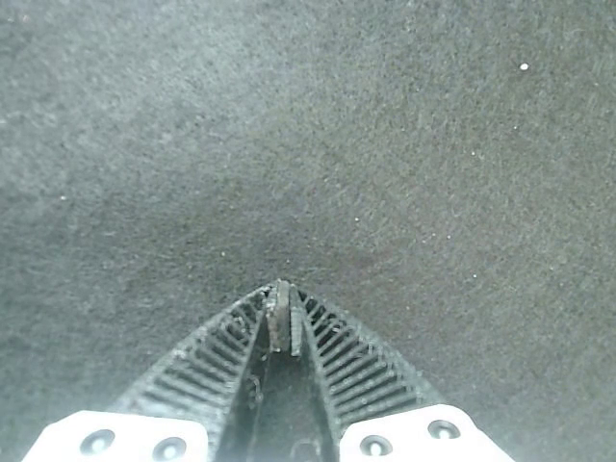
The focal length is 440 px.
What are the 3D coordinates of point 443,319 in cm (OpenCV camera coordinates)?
(4.6, 3.1, 14.3)

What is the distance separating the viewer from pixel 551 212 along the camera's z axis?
0.499 feet

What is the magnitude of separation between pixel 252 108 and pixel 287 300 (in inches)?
2.39

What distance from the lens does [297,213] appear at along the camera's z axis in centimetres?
13.8

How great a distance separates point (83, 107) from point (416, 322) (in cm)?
14.1

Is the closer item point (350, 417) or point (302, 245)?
point (350, 417)

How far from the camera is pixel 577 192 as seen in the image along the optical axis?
15.3 cm

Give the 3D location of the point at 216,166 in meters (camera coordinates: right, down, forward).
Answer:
(-0.027, -0.018, 0.135)

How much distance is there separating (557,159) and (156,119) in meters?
0.13

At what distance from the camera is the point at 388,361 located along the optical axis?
9.4cm

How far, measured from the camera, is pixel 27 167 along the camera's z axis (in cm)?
13.0

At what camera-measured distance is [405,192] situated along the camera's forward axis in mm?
142

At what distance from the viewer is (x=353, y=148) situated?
0.460 feet

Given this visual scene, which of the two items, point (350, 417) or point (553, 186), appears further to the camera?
point (553, 186)

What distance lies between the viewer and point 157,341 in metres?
0.14

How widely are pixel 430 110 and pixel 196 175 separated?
0.08m

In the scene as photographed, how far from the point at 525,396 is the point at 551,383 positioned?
10 millimetres

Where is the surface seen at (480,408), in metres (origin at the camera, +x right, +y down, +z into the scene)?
(0.061, 0.063, 0.151)

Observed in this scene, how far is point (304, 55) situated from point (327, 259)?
2.62 inches

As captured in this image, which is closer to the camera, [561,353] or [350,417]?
[350,417]

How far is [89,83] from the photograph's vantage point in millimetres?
162
